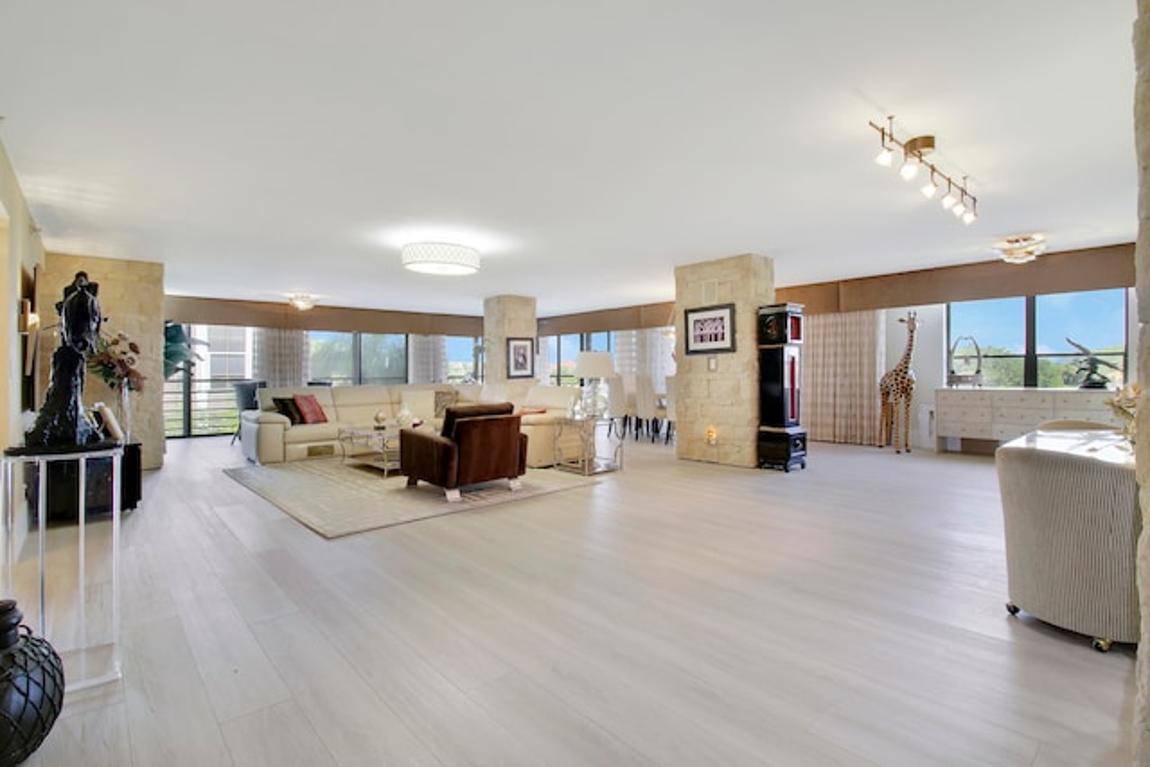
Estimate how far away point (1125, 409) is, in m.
2.69
